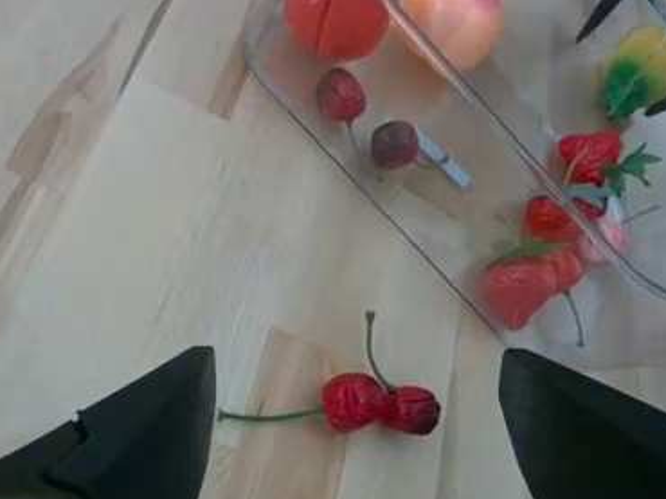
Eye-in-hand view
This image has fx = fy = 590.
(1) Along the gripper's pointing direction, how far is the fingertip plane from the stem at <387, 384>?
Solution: About 11.6 centimetres
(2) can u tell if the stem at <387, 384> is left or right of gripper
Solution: Right
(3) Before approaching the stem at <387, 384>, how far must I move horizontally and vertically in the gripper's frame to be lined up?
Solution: Right by 2.3 centimetres, down by 7.2 centimetres
